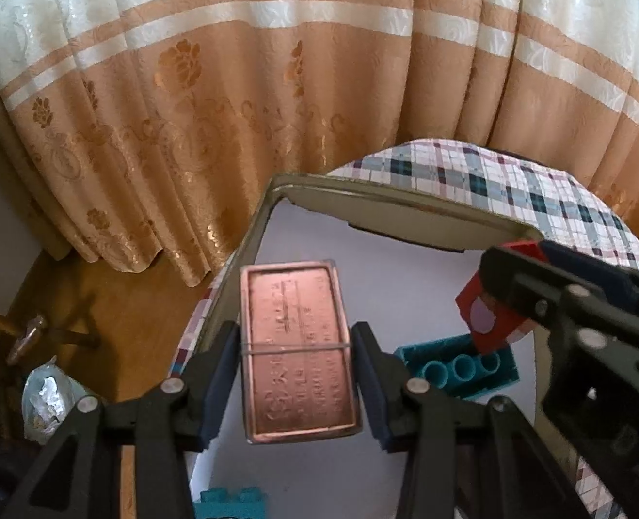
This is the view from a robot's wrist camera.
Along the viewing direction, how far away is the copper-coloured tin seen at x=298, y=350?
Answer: Depth: 106 mm.
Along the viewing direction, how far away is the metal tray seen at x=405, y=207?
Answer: Depth: 189 mm.
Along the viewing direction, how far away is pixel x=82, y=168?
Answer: Depth: 505 mm.
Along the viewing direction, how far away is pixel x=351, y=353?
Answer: Depth: 108 mm.
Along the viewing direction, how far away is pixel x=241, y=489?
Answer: Depth: 110 mm.
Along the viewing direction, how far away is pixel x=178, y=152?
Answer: Depth: 426 mm.
